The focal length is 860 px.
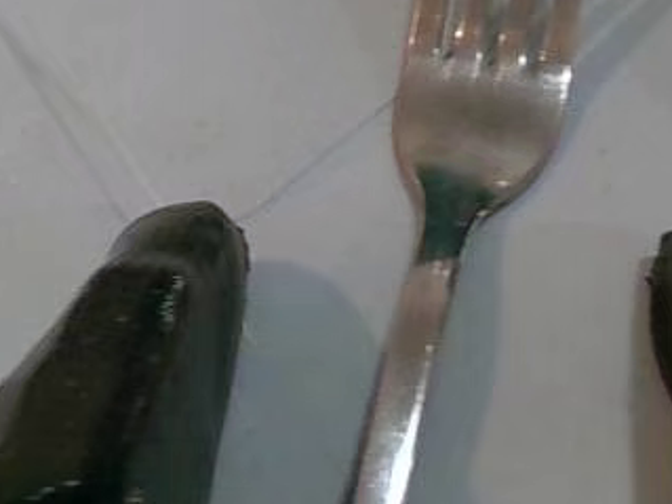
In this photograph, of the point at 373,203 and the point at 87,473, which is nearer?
the point at 87,473

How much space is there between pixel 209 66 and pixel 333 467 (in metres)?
0.065

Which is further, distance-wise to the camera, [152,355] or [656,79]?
[656,79]

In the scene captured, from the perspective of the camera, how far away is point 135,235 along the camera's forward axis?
9.3cm

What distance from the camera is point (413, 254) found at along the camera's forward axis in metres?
0.107

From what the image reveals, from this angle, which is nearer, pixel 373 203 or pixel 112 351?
pixel 112 351

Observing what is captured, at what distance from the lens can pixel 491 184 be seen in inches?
4.32

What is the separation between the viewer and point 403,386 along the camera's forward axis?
0.320 ft

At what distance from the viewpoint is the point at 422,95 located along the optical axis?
117mm

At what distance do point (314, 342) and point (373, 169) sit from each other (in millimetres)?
27

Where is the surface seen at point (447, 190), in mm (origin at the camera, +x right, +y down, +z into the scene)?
(14, -8, 110)

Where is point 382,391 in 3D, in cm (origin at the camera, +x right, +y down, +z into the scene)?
(0.5, 1.6, 9.8)

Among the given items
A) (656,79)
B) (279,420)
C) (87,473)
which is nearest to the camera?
(87,473)

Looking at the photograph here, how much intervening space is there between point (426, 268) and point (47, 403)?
5.2 cm

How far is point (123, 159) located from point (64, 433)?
0.216ft

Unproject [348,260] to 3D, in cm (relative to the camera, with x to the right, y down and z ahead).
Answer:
(0.2, 0.1, 11.1)

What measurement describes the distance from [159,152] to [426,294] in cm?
4.5

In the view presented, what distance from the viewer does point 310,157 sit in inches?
4.73

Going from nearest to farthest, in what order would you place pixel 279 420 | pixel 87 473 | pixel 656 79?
pixel 87 473, pixel 279 420, pixel 656 79

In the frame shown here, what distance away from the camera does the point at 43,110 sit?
0.421 feet

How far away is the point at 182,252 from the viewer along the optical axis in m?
0.085

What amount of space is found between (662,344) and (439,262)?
0.028 metres

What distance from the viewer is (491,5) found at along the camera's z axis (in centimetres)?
12.4
